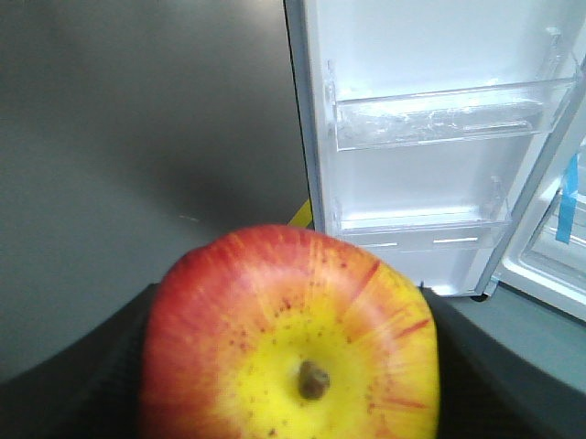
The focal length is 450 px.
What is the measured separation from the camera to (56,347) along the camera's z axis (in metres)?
1.200

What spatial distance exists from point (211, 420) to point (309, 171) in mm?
651

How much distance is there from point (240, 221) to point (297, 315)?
1295 millimetres

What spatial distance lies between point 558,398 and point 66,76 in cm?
222.1

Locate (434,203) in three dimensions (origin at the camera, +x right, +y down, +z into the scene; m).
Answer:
(0.249, 0.000, 0.798)

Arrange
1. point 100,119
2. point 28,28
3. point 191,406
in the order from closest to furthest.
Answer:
point 191,406 → point 100,119 → point 28,28

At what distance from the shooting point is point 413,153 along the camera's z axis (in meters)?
0.692

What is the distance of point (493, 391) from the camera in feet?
0.245

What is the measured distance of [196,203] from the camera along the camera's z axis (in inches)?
56.72

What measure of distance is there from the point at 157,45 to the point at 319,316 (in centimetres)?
215.1

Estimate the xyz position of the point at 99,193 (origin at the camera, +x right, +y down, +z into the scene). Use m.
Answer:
(-0.640, -0.034, 1.515)

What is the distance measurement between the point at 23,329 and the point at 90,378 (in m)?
1.392

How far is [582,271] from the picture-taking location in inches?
39.70

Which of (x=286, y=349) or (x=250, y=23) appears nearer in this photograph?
(x=286, y=349)

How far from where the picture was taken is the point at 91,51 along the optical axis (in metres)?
2.062

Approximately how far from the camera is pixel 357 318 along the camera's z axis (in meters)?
0.095

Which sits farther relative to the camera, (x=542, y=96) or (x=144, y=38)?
(x=144, y=38)

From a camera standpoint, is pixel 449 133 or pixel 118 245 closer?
pixel 449 133

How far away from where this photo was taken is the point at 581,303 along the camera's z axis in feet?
3.348

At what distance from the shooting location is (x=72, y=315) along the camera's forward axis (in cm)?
124.7

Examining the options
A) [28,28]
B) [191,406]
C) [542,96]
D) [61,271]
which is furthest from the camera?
[28,28]

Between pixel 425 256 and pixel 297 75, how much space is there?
52.8cm

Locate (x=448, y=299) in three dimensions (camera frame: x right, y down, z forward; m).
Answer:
(0.395, 0.244, 1.156)
